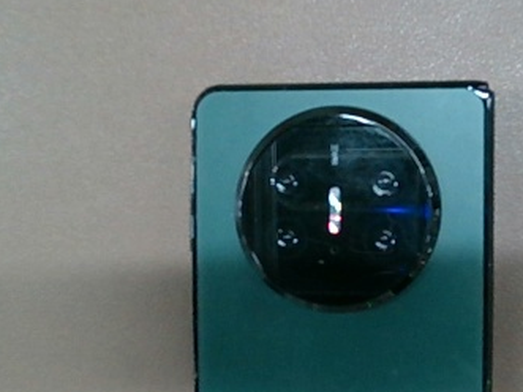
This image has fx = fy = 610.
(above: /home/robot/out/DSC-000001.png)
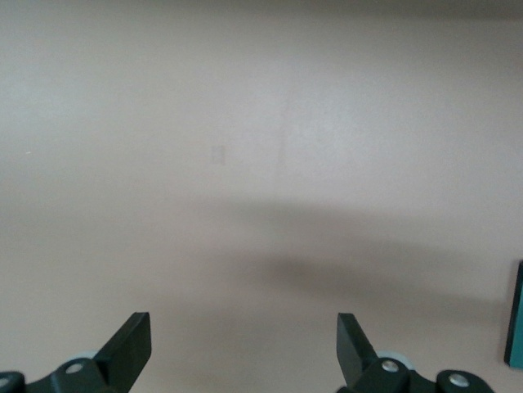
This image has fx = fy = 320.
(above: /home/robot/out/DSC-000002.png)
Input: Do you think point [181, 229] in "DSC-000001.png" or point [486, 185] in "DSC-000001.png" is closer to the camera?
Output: Point [486, 185] in "DSC-000001.png"
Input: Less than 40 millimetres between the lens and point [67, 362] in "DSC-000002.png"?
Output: Nope
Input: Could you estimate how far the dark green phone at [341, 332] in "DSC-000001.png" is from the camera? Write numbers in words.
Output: One hundred thirty-nine millimetres
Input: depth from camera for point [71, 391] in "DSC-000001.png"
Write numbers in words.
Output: One hundred sixty-eight millimetres
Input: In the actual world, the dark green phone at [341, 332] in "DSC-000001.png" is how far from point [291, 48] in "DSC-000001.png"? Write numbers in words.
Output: Seventy millimetres
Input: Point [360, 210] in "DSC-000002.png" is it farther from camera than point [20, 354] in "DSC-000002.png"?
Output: Nope
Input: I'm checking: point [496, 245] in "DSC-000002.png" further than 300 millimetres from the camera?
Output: Yep
